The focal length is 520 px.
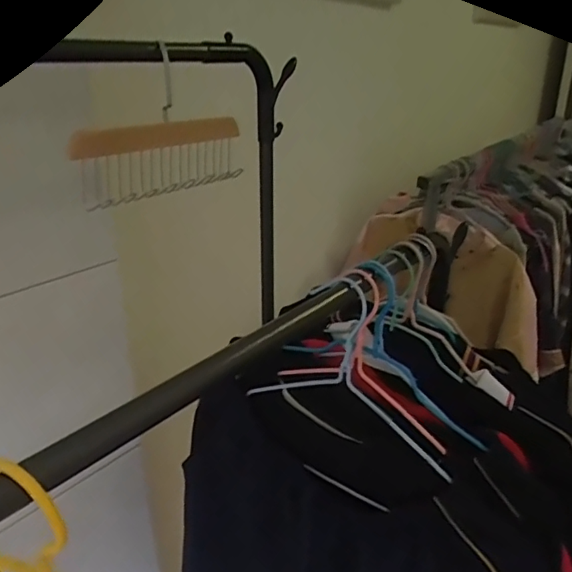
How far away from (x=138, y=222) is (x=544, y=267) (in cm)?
102.9

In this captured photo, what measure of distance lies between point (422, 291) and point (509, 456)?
0.20 m

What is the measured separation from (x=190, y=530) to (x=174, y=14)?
2.340 feet

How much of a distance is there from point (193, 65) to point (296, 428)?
458 mm

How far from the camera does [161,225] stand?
2.714 ft

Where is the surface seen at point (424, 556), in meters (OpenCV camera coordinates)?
(0.124, 0.242, 0.464)

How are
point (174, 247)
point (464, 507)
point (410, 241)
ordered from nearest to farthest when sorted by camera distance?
point (464, 507), point (410, 241), point (174, 247)

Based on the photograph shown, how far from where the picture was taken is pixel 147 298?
2.733 feet

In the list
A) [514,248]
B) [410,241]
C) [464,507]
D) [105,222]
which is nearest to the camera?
[464,507]

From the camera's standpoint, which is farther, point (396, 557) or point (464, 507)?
point (396, 557)

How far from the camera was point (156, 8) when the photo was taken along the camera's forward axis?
2.351 feet

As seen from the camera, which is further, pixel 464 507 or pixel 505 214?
pixel 505 214

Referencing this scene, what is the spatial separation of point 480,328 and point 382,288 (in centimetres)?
85.9

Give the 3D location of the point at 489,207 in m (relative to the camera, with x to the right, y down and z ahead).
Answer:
(0.516, -0.200, 1.316)

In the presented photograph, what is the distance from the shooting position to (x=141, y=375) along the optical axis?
816 millimetres

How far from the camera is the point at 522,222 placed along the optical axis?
1292 millimetres

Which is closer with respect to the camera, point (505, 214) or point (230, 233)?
point (230, 233)

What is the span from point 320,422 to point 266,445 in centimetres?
6.4

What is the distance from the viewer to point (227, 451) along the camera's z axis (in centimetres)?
58.3

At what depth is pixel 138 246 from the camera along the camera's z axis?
0.82 meters

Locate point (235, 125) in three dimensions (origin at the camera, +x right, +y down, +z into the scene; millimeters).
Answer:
(-72, -227, 731)

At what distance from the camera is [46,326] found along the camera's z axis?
0.68 m

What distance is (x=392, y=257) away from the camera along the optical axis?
54.4cm
